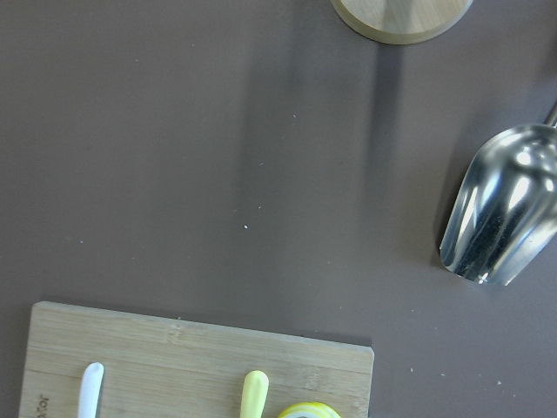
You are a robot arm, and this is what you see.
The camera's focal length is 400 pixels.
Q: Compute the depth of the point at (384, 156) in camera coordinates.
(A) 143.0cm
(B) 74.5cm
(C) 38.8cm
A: (C)
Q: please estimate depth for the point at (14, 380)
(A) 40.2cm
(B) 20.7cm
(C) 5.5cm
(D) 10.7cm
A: (A)
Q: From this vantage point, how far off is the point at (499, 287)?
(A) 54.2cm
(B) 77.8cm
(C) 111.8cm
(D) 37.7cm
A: (D)
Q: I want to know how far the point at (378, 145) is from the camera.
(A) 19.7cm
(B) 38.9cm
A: (B)
